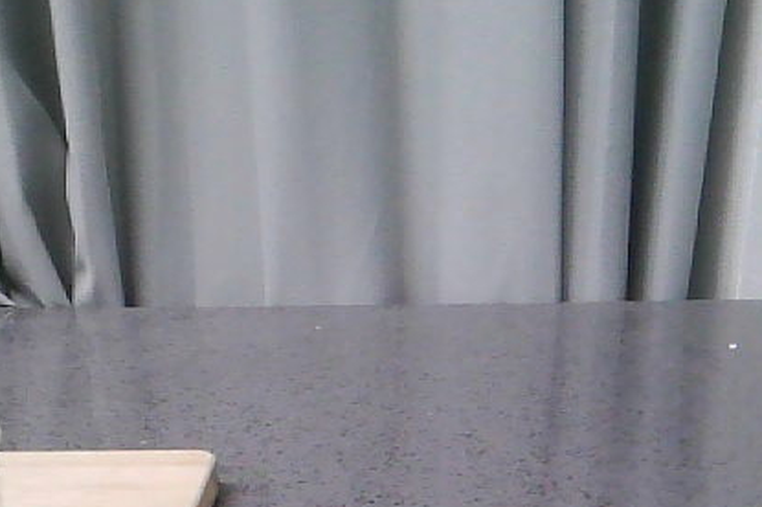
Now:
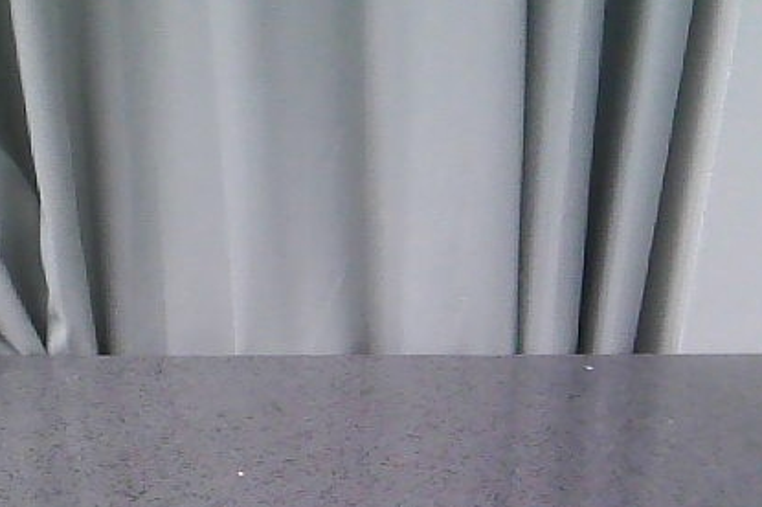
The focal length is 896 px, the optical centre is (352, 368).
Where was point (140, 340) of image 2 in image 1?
[168, 295]
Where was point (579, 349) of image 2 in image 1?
[629, 297]
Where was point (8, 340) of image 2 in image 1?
[33, 293]
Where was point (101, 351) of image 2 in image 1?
[128, 304]
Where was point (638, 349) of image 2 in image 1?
[692, 297]
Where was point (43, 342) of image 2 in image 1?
[68, 294]
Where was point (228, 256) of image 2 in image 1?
[258, 200]
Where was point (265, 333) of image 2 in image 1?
[296, 282]
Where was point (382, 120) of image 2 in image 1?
[417, 52]
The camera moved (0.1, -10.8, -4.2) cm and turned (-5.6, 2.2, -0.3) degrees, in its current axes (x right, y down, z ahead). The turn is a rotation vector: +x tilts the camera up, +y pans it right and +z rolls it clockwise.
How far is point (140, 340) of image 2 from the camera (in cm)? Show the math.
Same point in image 1: (168, 295)
Lens distortion: small
Without the rotation = (168, 295) rotated by (5.6, -2.2, 0.3) degrees = (130, 204)
Parallax in y = 204 - 340 = -136 px
Pixels from centre = 204 - 368 = -164 px
Depth = (focal length × move down - pixels from centre × move ahead) / parallax = (896 × (-10.8) - (-164) × (-4.2)) / (-136) = (-9676.8 - 688.8) / (-136) = -10365.6 / (-136) = 76.2 cm
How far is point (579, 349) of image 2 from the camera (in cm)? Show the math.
Same point in image 1: (629, 297)
Lens distortion: small
Without the rotation = (629, 297) rotated by (5.6, -2.2, 0.3) degrees = (596, 211)
Parallax in y = 211 - 349 = -138 px
Pixels from centre = 211 - 368 = -157 px
Depth = (focal length × move down - pixels from centre × move ahead) / parallax = (896 × (-10.8) - (-157) × (-4.2)) / (-138) = (-9676.8 - 659.4) / (-138) = -10336.2 / (-138) = 74.9 cm
